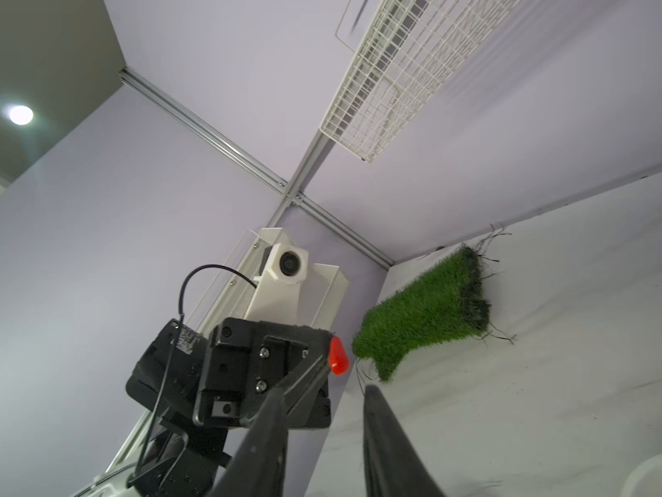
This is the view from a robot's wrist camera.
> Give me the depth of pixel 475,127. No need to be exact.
46 centimeters.
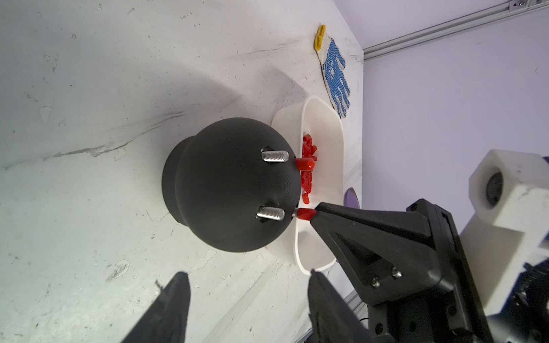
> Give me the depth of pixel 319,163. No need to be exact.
46 centimeters.
